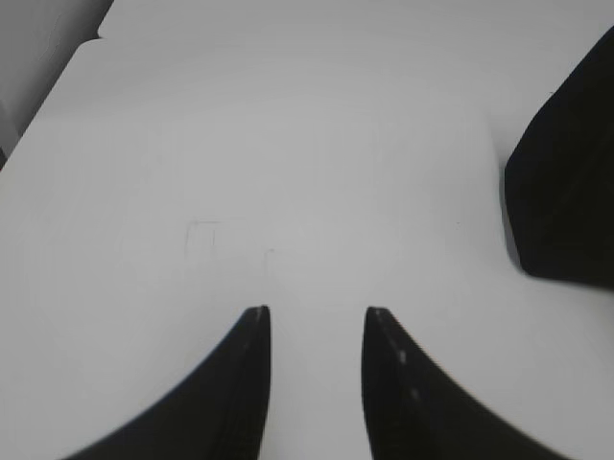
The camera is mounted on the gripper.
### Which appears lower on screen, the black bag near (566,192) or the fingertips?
The fingertips

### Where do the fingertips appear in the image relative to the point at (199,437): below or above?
Above

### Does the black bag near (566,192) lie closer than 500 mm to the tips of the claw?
Yes

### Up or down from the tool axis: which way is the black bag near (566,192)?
Down

